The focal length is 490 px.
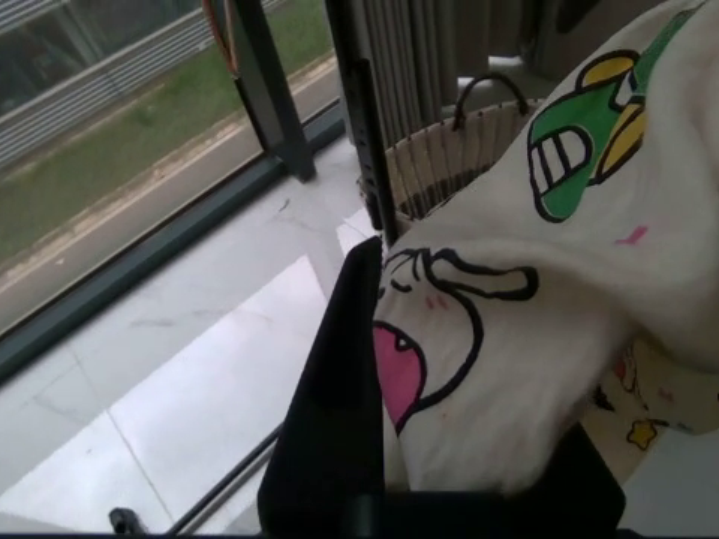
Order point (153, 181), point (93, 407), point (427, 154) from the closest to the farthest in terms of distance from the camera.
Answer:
point (427, 154), point (93, 407), point (153, 181)

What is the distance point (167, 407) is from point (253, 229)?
559 millimetres

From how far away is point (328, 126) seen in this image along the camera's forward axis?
1.605 m

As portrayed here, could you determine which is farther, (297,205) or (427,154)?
(297,205)

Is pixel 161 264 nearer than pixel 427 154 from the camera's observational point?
No

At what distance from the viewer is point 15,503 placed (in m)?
1.103

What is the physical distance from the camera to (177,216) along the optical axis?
1.496 meters

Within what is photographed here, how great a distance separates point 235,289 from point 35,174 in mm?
563

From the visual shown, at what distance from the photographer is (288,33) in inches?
56.50

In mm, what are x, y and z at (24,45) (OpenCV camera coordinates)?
(-724, -485, 1057)

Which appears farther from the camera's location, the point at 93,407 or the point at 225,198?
the point at 225,198

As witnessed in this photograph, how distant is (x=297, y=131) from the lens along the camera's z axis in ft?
4.557

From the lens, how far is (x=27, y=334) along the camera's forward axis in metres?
1.319

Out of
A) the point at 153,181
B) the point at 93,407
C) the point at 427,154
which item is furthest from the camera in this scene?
the point at 153,181

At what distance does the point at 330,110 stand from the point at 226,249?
1.947 feet

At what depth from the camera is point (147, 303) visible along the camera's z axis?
137.8 centimetres

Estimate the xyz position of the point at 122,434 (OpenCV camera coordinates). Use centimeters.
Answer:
(-56.8, 39.7, 116.6)

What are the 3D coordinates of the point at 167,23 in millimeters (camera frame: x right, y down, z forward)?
(-484, -620, 1228)

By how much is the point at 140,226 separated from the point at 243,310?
444 mm

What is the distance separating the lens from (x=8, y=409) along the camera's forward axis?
1251 mm

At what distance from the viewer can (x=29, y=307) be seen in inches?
53.56

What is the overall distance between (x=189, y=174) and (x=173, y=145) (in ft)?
0.341

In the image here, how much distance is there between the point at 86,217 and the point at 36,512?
2.402ft
